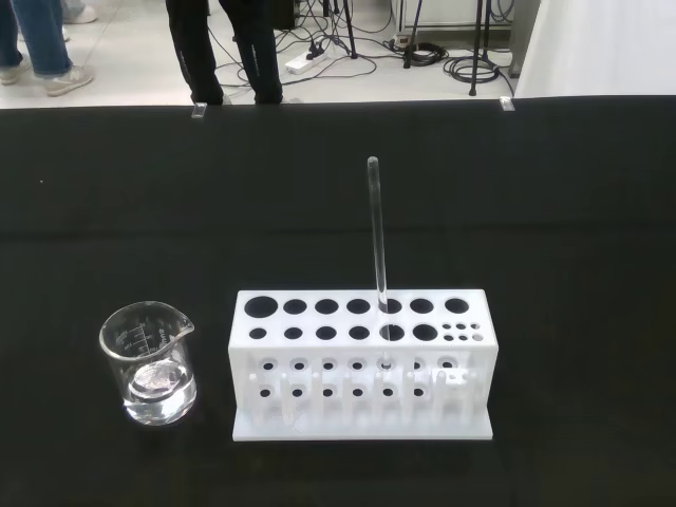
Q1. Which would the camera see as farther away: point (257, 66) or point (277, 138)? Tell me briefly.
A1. Between point (257, 66) and point (277, 138), the greater distance from the camera belongs to point (257, 66).

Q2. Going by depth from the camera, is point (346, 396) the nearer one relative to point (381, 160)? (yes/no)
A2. yes

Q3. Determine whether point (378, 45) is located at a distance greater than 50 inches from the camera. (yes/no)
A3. yes

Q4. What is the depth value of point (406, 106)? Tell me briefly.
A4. The camera sees point (406, 106) at a depth of 41.3 inches.

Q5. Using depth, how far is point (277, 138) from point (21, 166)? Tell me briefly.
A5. The Euclidean distance from point (277, 138) to point (21, 166) measures 14.3 inches.

